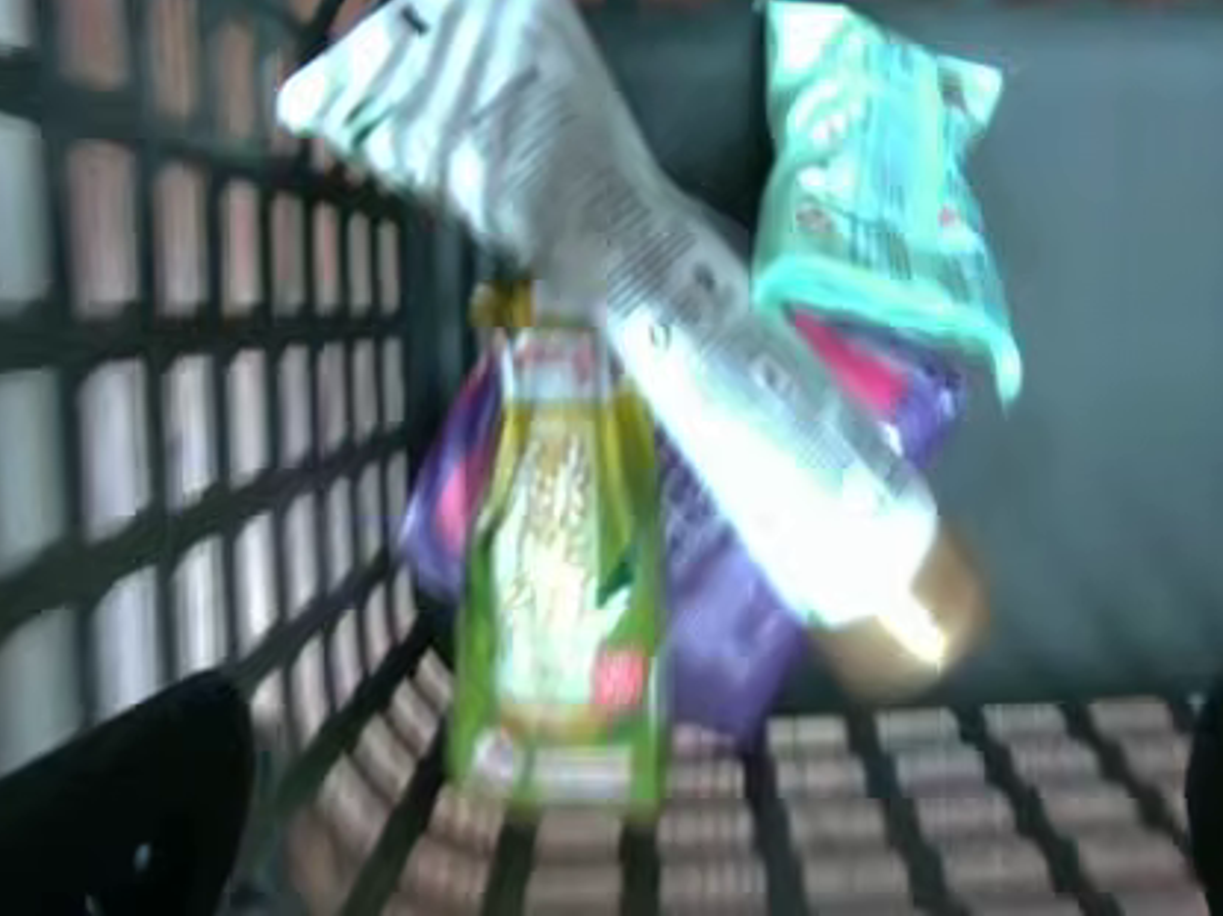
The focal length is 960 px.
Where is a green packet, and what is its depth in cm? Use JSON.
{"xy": [561, 699], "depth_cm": 28.0}
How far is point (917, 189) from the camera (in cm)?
29.6
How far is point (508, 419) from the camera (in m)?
0.280
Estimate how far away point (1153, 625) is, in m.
0.364
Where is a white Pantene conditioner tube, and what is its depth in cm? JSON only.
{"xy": [461, 95], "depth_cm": 27.5}
